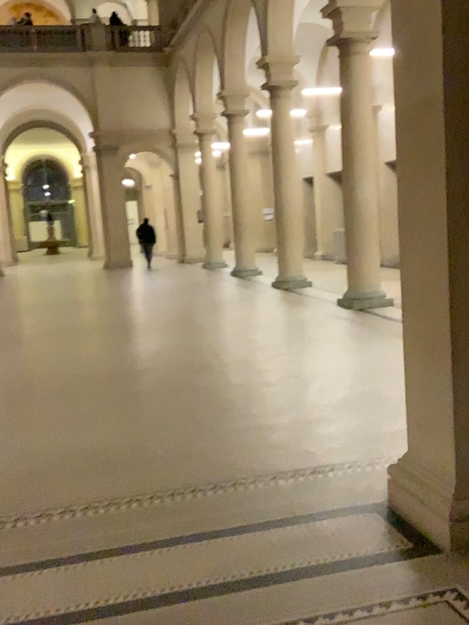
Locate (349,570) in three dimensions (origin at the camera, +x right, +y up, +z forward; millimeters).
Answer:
(513, -1151, 3600)

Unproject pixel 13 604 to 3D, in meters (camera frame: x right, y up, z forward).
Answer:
(-0.94, -1.25, 3.54)

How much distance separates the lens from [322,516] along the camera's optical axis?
13.9 feet

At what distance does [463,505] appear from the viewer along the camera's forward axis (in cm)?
376

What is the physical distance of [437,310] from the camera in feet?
12.6

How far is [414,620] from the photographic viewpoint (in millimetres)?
3114

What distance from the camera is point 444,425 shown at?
3.81m

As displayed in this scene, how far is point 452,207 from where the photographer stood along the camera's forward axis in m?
3.71

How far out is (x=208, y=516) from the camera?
4345 mm

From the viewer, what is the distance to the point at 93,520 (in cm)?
444

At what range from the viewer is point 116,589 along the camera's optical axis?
11.8 ft
